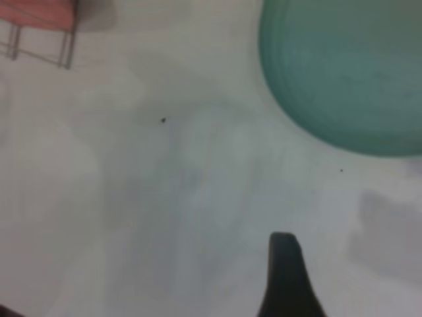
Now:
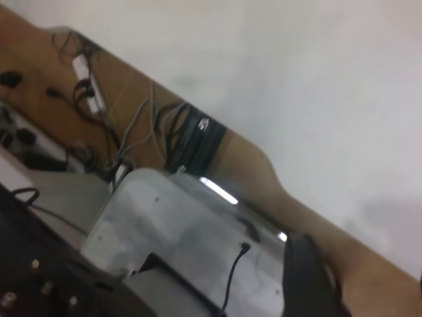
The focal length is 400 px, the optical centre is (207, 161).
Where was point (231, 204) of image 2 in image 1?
out of view
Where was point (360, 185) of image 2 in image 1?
out of view
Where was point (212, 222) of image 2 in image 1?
out of view
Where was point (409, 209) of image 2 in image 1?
out of view
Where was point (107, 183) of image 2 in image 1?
out of view
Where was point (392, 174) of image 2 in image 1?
out of view
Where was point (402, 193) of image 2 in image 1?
out of view
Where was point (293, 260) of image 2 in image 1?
on the gripper
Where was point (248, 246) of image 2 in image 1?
out of view
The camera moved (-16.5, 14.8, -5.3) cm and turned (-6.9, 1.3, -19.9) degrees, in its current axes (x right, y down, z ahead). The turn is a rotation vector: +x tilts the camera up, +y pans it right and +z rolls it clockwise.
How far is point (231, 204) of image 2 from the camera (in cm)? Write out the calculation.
In image 1: out of view, so can't triangulate
Estimated depth ≈ 112.7 cm
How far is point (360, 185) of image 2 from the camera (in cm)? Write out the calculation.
In image 1: out of view, so can't triangulate
Estimated depth ≈ 41.2 cm
